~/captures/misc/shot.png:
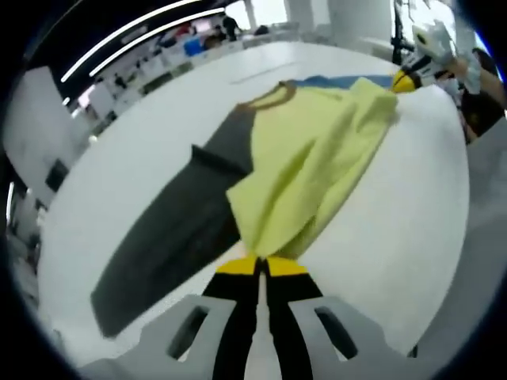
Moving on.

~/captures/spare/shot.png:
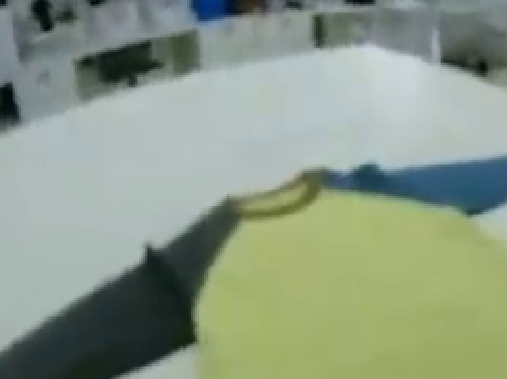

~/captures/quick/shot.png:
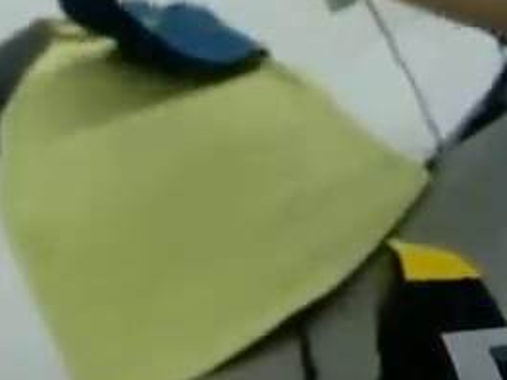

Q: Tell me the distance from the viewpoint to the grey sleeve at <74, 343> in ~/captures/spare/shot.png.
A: 364 millimeters
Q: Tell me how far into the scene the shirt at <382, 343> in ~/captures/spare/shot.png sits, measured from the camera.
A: 317 millimeters
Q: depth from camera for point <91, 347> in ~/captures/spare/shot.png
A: 357 millimeters
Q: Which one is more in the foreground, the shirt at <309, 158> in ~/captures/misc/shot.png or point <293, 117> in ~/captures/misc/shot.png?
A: the shirt at <309, 158> in ~/captures/misc/shot.png
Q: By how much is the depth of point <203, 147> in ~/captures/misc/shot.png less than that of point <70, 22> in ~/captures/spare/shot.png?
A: 4731 millimeters
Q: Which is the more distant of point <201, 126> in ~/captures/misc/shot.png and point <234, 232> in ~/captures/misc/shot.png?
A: point <201, 126> in ~/captures/misc/shot.png
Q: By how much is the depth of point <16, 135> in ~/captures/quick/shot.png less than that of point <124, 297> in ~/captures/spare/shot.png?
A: 96 millimeters
